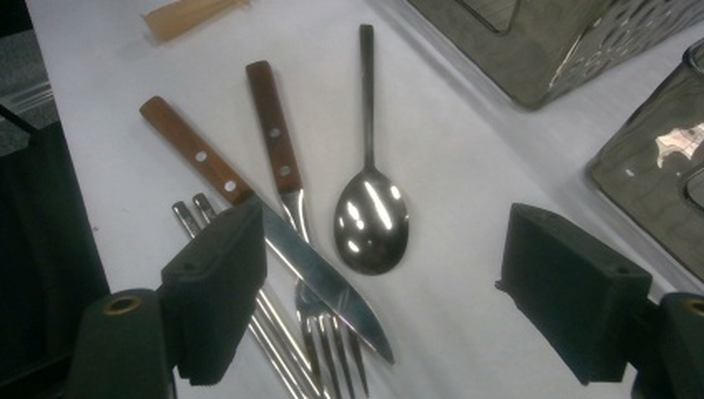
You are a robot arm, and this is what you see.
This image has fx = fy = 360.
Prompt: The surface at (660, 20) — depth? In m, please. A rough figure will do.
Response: 0.20 metres

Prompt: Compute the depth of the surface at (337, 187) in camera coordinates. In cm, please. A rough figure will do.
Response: 20 centimetres

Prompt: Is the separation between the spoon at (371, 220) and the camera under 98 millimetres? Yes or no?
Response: no

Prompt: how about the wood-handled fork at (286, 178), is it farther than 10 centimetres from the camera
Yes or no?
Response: yes

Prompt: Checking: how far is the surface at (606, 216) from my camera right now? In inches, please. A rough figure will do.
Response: 7 inches

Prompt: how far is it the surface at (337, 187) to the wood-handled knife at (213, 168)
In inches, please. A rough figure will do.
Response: 3 inches

